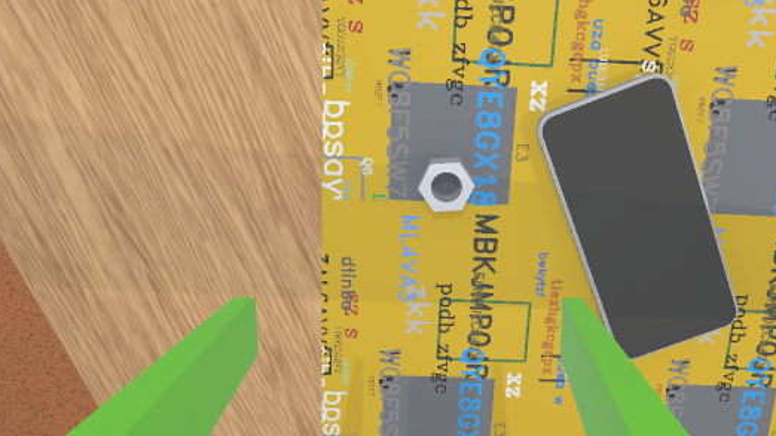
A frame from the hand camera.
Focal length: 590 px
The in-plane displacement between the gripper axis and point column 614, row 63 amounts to 93 mm to the right and 55 mm up.
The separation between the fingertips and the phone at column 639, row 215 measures 218 mm.
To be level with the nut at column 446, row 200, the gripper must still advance 182 mm.
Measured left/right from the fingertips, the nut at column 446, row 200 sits 6 mm to the right.
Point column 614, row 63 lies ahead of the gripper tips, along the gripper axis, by 190 mm.
